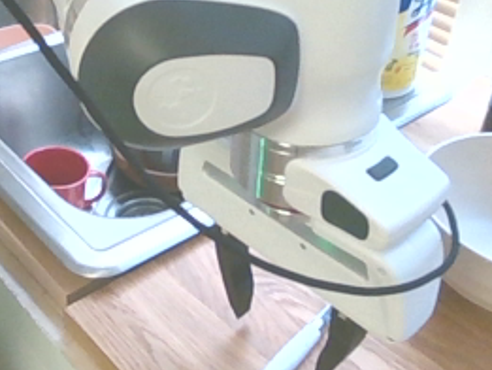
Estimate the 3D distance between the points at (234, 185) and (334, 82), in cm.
14.1
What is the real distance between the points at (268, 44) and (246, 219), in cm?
18.8
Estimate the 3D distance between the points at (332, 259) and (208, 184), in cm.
11.0
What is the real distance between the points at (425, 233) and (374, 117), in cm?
7.2
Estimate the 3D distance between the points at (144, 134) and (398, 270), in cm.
16.1
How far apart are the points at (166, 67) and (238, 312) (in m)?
0.303
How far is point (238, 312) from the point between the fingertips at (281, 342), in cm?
4.1
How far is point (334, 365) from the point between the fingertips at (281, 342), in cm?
6.1
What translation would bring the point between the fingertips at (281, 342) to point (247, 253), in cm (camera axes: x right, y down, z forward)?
-2.8, -7.0, -1.3
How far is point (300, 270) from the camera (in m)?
0.482
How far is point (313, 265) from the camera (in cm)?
46.8
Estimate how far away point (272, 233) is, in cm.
49.0
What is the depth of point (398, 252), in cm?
40.8
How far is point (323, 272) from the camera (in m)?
0.464
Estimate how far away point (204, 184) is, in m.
0.530
